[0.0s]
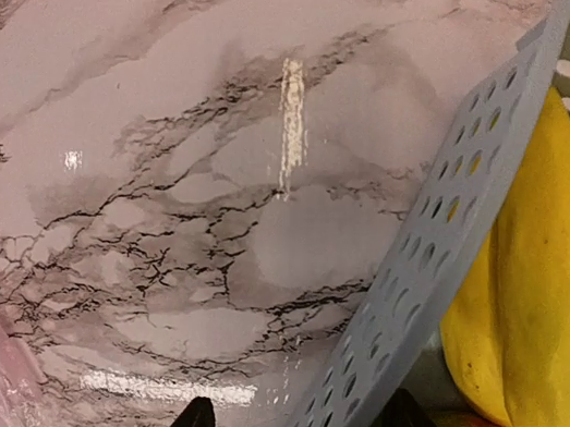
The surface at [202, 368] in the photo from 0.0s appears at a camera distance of 16 cm.
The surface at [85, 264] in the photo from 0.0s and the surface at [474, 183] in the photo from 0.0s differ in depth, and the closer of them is the surface at [474, 183] in the photo from 0.0s.
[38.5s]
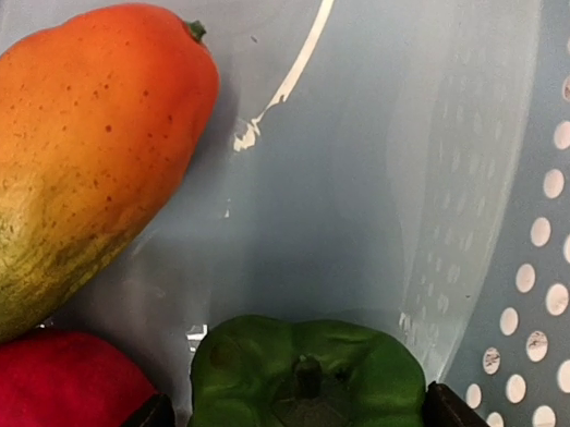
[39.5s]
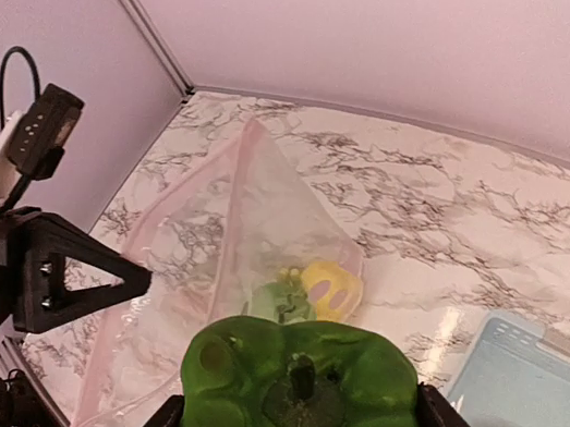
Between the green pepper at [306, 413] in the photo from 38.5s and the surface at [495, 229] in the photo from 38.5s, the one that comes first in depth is the green pepper at [306, 413] in the photo from 38.5s.
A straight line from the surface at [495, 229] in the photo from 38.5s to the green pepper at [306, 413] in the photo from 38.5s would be 9 cm long.
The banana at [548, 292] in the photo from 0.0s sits 9 cm from the camera.
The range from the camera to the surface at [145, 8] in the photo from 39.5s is 70 cm.
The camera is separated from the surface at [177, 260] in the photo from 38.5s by 12 cm.
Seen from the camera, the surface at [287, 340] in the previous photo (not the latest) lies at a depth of 10 cm.
